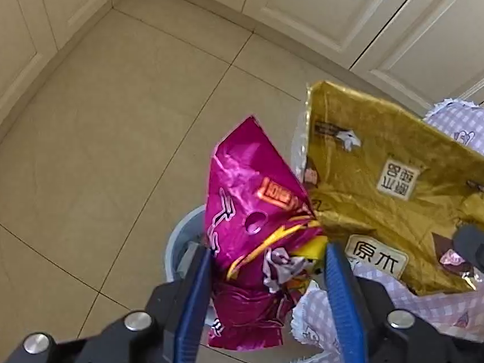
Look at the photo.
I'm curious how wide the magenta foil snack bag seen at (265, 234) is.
About 4.0 cm
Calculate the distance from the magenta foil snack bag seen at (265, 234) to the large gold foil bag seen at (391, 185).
About 10.3 cm
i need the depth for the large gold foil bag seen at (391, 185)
About 18.6 cm
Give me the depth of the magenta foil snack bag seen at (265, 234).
About 11.2 cm
